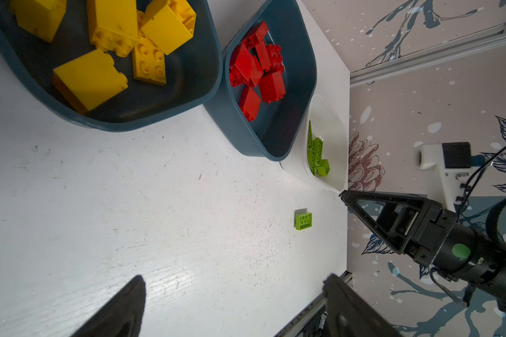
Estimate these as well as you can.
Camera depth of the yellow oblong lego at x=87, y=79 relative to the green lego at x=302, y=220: closer.
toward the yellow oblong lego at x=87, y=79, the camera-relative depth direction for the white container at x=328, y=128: closer
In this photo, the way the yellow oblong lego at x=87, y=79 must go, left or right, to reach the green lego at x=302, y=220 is right.
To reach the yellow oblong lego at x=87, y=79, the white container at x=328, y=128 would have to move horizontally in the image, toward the left.
